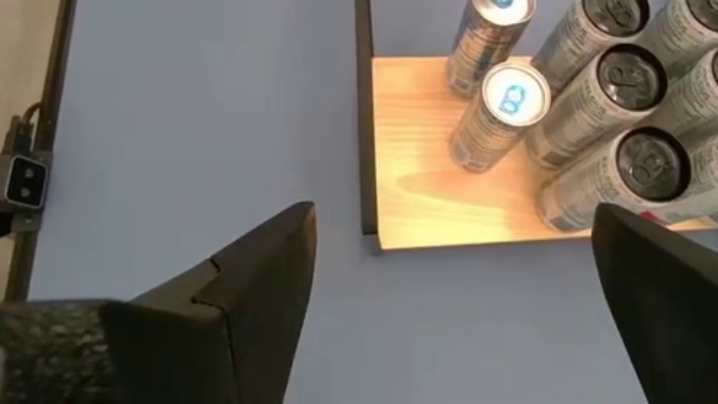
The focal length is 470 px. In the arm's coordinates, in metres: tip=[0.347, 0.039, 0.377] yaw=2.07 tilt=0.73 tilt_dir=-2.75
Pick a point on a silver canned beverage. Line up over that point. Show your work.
Silver canned beverage: at (509, 105)
Going straight down, the gripper lands at: (389, 302)
Offset right in the image: about 0.081 m
Offset up in the image: about 0.134 m
Image right, in the arm's axes = (cos(yaw), sin(yaw)) = (cos(2.07), sin(2.07)) = (-0.479, 0.878)
Image up, in the arm's axes = (-sin(yaw), cos(yaw)) = (-0.878, -0.479)
Move = offset right * image right + offset up * image up = 0.081 * (-0.479, 0.878) + 0.134 * (-0.878, -0.479) = (-0.156, 0.007) m
Target = tip + move = (0.347, 0.039) + (-0.156, 0.007) = (0.191, 0.046) m
Length of the move = sqrt((-0.156)^2 + 0.007^2) = 0.156 m
Lined up to begin with (within 0.02 m)? 0.156 >= 0.02, so no
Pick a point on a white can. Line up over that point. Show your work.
White can: at (632, 173)
Going straight down, the gripper lands at: (389, 302)
Offset right in the image: about 0.164 m
Offset up in the image: about 0.079 m
Image right, in the arm's axes = (cos(yaw), sin(yaw)) = (cos(2.07), sin(2.07)) = (-0.479, 0.878)
Image up, in the arm's axes = (-sin(yaw), cos(yaw)) = (-0.878, -0.479)
Move = offset right * image right + offset up * image up = 0.164 * (-0.479, 0.878) + 0.079 * (-0.878, -0.479) = (-0.148, 0.106) m
Target = tip + move = (0.347, 0.039) + (-0.148, 0.106) = (0.199, 0.145) m
Length of the move = sqrt((-0.148)^2 + 0.106^2) = 0.182 m
Lined up to begin with (within 0.02 m)? 0.182 >= 0.02, so no
